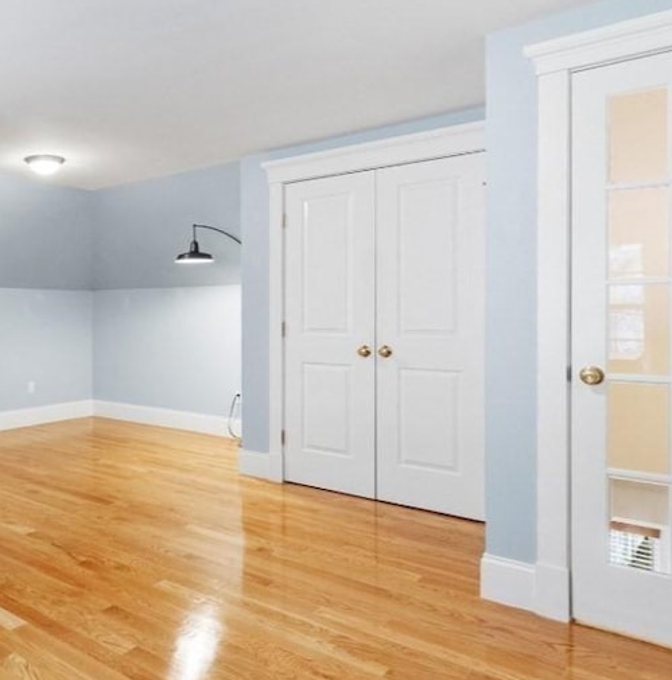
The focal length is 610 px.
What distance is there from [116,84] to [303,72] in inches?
38.2

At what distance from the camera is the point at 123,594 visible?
8.50ft

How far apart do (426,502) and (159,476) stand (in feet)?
6.41

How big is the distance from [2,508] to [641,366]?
11.6ft

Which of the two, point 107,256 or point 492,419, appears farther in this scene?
point 107,256

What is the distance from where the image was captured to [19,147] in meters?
4.12

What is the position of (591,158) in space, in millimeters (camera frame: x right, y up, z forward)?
(979, 698, 2336)

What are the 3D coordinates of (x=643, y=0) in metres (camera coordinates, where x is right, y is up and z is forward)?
(1.13, 1.25, 2.21)

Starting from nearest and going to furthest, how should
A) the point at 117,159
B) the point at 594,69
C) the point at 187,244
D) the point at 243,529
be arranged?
the point at 594,69 → the point at 243,529 → the point at 117,159 → the point at 187,244

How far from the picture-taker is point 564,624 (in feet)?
7.93

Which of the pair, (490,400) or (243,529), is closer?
(490,400)

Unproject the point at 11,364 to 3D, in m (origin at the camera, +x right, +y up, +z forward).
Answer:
(-3.28, -0.24, 6.05)

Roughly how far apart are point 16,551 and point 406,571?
190cm

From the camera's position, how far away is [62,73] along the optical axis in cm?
285

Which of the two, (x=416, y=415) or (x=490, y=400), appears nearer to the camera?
(x=490, y=400)

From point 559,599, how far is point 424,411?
1448 millimetres

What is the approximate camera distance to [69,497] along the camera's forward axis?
3905 millimetres

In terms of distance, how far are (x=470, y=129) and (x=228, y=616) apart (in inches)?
108

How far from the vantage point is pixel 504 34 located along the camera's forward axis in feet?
8.23

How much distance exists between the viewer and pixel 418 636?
231 centimetres

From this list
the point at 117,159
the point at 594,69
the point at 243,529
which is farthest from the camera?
the point at 117,159

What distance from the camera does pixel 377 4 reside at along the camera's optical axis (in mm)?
2273

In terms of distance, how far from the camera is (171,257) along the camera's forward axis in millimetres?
5706
